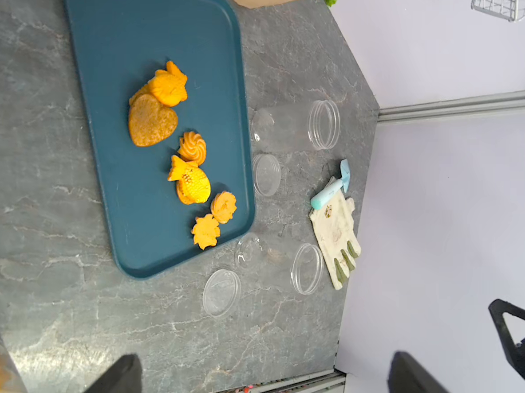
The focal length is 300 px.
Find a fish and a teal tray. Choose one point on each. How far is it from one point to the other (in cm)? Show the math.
Fish: pixel (193, 182), depth ≈ 35.2 cm
Teal tray: pixel (143, 18), depth ≈ 31.8 cm
Difference in the image plane ≈ 16.8 cm
Depth difference = 35.2 - 31.8 = 3.4 cm
Straight-line distance = √(difference in the image plane² + depth difference²) = √(16.8² + 3.4²) = 17.1 cm
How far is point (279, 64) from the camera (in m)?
0.506
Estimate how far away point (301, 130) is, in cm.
56.9
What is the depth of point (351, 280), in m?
0.863
